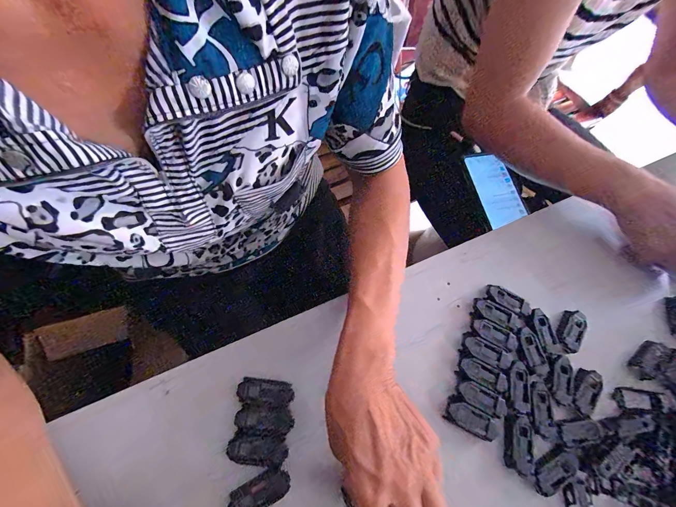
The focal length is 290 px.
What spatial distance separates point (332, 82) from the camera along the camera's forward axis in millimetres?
211

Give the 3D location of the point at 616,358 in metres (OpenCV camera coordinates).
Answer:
(0.320, 0.121, 0.336)

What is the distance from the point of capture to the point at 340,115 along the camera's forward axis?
0.24 m

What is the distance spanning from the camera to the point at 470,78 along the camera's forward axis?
484 mm

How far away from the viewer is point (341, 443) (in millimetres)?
210

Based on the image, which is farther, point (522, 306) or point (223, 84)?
point (522, 306)

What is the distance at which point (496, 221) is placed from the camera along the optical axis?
47.5 centimetres

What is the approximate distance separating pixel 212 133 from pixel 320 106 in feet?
0.27

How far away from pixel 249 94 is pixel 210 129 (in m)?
0.04

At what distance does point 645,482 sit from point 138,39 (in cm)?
52.4

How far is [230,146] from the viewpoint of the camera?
210 millimetres

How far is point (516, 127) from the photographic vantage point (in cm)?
43.0

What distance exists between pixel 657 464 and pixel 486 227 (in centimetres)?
33.7

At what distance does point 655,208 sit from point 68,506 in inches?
24.22

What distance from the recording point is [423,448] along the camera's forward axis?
207 millimetres

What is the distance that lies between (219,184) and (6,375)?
0.24 meters

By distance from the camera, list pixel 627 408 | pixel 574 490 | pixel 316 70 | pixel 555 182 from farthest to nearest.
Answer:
pixel 555 182 → pixel 627 408 → pixel 574 490 → pixel 316 70

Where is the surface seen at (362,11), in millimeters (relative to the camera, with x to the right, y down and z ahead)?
(16, -154, 186)

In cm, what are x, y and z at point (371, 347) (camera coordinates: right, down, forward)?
(2.7, 7.5, 23.5)

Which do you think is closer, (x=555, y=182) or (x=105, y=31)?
(x=105, y=31)

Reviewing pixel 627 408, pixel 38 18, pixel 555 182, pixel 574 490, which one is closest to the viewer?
pixel 38 18

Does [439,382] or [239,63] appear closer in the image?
[239,63]

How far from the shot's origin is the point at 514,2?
1.220ft
